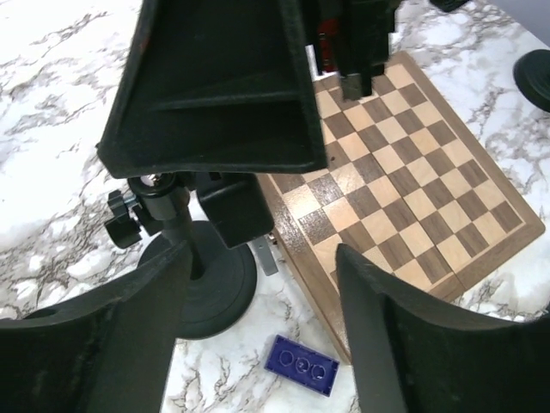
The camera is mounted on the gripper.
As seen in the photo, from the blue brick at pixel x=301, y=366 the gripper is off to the left.
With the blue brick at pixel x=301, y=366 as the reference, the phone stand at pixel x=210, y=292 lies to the left in the picture.
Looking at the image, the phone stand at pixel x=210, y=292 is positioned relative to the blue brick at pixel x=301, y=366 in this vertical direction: up.
